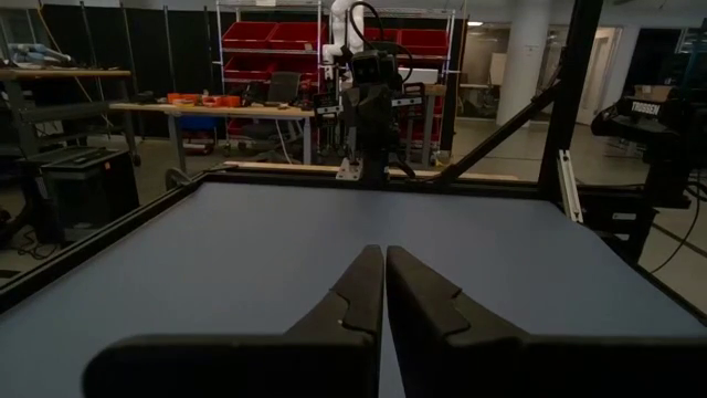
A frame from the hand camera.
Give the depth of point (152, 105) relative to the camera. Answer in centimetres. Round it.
In this image, the depth of point (152, 105) is roughly 311 cm.
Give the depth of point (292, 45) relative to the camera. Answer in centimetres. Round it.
In this image, the depth of point (292, 45) is roughly 454 cm.
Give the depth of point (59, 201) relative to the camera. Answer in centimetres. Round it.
In this image, the depth of point (59, 201) is roughly 221 cm.
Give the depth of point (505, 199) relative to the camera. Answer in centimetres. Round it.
In this image, the depth of point (505, 199) is roughly 75 cm.
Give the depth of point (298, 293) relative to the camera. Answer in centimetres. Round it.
In this image, the depth of point (298, 293) is roughly 41 cm.
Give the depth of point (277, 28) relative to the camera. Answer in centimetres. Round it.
In this image, the depth of point (277, 28) is roughly 452 cm.
